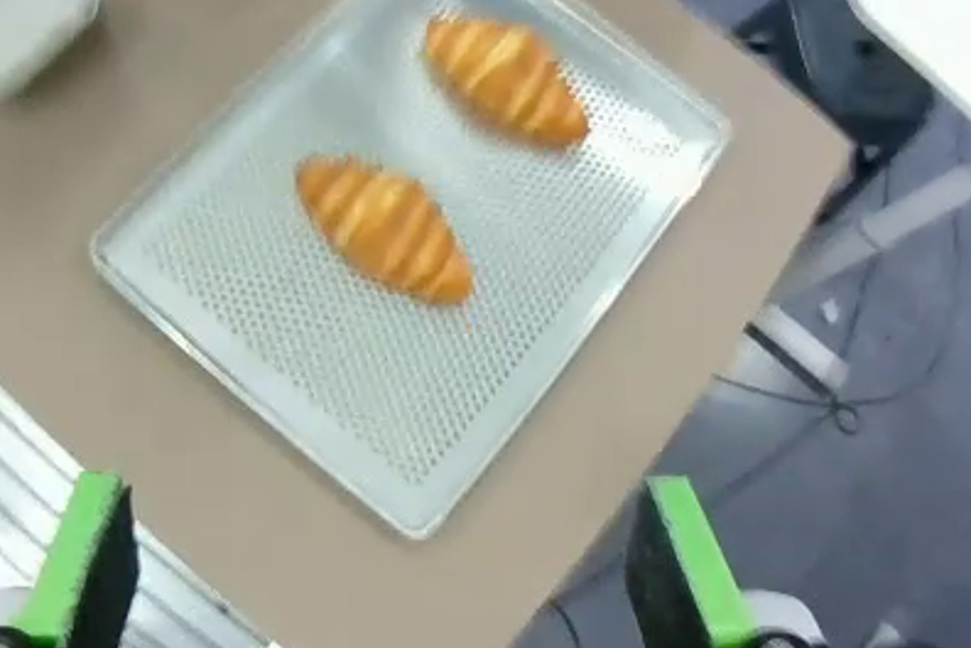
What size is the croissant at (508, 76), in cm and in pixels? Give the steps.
Actual size ≈ 13.6 cm
Edge pixels: (445, 12), (573, 141)
Size in the image = sqrt((573 - 445)^2 + (141 - 12)^2) = 182 px
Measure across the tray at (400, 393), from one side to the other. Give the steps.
Actual size ≈ 30.6 cm
Edge pixels: (261, 77), (580, 341)
Size in the image = sqrt((580 - 261)^2 + (341 - 77)^2) = 414 px
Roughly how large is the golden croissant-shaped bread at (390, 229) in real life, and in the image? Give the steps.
Actual size ≈ 14.1 cm
Edge pixels: (319, 157), (462, 301)
Size in the image = sqrt((462 - 319)^2 + (301 - 157)^2) = 203 px
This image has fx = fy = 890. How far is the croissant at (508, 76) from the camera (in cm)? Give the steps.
Distance = focal length * actual size / size in the image = 890 * 13.6 / 182 = 66.5 cm
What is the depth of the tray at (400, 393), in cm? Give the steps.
Distance = focal length * actual size / size in the image = 890 * 30.6 / 414 = 65.8 cm
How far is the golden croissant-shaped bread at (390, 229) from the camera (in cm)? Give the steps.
Distance = focal length * actual size / size in the image = 890 * 14.1 / 203 = 61.8 cm
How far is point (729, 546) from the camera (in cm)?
146.3
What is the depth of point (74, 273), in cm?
60.6
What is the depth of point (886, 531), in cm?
149.1
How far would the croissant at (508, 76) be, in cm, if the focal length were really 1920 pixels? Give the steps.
Distance = focal length * actual size / size in the image = 1920 * 13.6 / 182 = 143.5 cm
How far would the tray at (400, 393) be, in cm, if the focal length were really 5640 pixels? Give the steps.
Distance = focal length * actual size / size in the image = 5640 * 30.6 / 414 = 416.9 cm
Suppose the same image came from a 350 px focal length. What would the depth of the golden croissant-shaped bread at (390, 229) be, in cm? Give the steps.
Distance = focal length * actual size / size in the image = 350 * 14.1 / 203 = 24.3 cm
